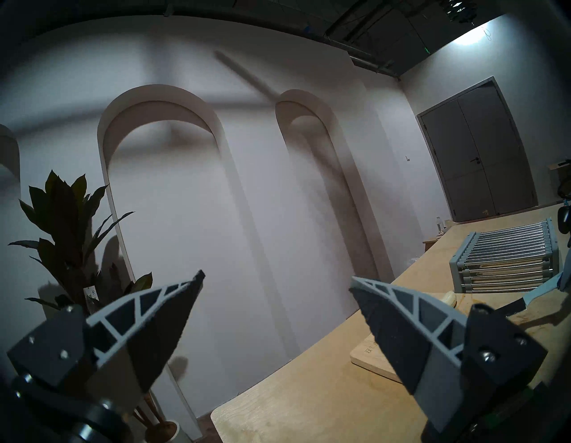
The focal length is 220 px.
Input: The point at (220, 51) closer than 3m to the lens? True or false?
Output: true
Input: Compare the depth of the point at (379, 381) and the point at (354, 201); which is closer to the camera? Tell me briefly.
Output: The point at (379, 381) is closer to the camera.
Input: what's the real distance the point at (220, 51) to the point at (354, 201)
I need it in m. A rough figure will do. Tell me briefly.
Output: Straight line: 1.9m.
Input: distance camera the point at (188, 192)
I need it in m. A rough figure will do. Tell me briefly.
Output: I'd say 1.5m.
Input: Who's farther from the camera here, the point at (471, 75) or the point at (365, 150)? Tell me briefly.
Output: The point at (471, 75) is the more distant one.
